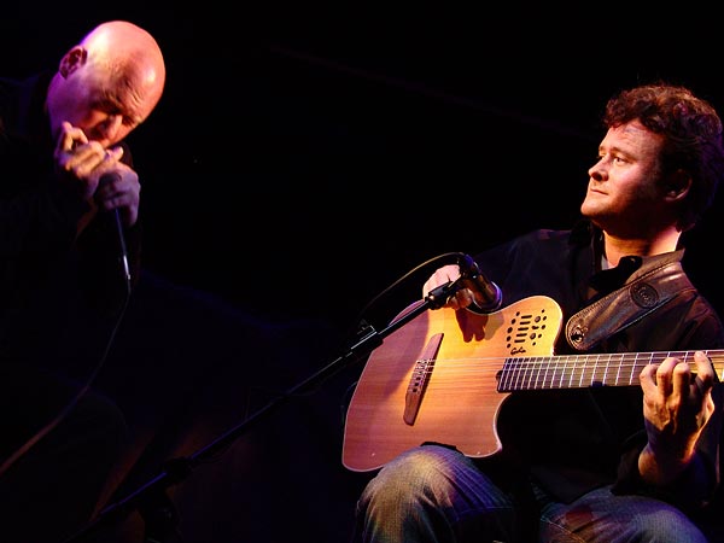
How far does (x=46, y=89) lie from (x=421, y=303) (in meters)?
1.74

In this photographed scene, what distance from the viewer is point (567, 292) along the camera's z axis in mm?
2605

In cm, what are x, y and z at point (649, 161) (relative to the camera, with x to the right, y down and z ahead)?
(103, -39, 267)

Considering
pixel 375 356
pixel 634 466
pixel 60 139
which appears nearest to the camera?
pixel 634 466

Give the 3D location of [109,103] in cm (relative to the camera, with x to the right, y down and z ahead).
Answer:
(-101, -67, 297)

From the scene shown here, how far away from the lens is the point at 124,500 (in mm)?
2188

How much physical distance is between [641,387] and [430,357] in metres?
0.77

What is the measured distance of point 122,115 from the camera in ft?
9.92

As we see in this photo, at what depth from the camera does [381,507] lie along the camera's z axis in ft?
6.86

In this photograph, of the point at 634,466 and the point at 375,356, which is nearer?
the point at 634,466

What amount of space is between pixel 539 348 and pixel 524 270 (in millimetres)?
496

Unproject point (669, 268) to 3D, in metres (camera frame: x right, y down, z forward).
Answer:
(0.99, -0.01, 2.41)

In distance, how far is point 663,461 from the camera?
2012mm

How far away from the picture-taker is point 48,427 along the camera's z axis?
8.16 feet

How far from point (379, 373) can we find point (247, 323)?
48.1 inches

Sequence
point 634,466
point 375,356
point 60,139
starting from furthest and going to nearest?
point 375,356 > point 60,139 > point 634,466

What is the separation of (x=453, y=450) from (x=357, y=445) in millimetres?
475

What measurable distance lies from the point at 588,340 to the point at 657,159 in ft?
2.59

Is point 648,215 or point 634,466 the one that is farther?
point 648,215

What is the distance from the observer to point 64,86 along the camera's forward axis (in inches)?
117

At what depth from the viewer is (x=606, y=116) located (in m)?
2.92

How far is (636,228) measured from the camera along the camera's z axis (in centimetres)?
264
